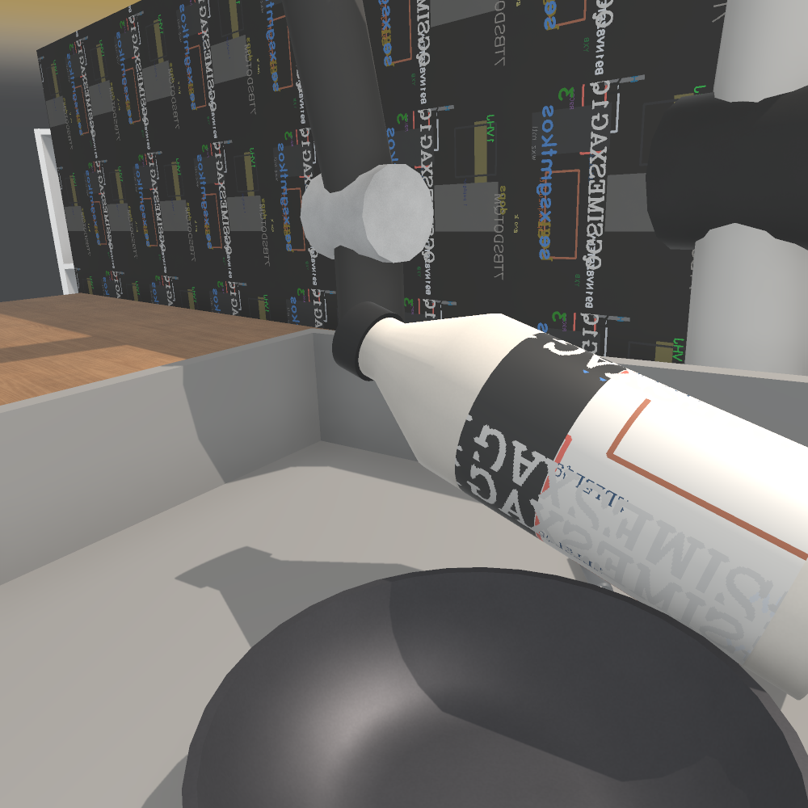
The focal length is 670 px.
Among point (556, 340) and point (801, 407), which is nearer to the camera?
point (556, 340)

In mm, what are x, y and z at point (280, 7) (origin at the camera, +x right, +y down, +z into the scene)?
(-143, -460, 779)

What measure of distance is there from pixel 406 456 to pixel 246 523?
11.2 centimetres

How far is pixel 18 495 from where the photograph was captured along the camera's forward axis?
0.284 m

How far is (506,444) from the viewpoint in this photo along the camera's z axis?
0.677 feet

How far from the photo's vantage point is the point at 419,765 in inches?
7.06

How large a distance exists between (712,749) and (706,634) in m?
0.030

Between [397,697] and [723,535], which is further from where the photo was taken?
[397,697]

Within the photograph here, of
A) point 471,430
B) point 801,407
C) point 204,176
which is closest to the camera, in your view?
point 471,430

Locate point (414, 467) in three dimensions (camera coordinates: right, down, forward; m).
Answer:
(0.006, 0.037, 0.392)

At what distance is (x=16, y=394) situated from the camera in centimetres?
59.7

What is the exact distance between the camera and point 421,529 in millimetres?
317

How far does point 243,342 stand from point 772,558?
697mm

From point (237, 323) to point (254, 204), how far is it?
161mm

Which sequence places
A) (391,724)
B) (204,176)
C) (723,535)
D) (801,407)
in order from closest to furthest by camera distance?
1. (723,535)
2. (391,724)
3. (801,407)
4. (204,176)

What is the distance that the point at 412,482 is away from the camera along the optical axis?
37.0 cm

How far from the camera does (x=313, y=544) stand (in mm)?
306

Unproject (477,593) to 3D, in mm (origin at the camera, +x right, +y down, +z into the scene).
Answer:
(24, 61, 217)

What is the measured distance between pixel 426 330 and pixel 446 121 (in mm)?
488

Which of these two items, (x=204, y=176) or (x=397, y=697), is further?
(x=204, y=176)

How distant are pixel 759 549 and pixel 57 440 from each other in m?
0.273

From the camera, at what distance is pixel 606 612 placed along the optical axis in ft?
0.663

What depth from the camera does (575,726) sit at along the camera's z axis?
0.189 metres
